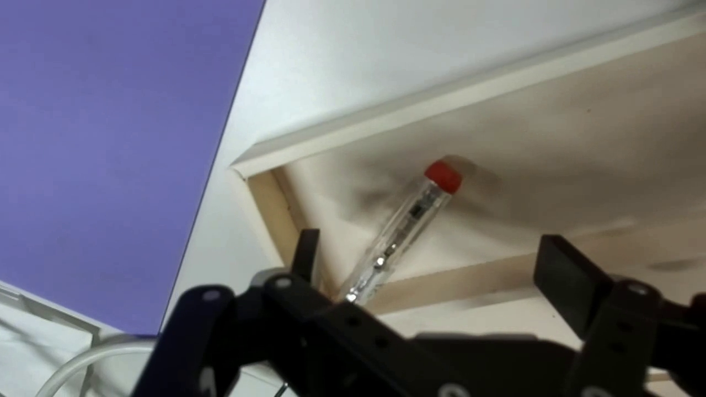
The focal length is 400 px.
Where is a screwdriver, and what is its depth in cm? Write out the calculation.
Pixel: (399, 237)
Edges: (384, 223), (411, 244)
Span in pixels = sqrt((411 - 384)^2 + (244 - 223)^2) = 34 px
Physical span ≈ 1.6 cm
Distance = focal length * physical span / span in pixels = 400 * 1.6 / 34 = 18.8 cm
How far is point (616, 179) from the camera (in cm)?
16.7
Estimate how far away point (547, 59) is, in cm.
14.0
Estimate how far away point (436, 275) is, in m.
0.194
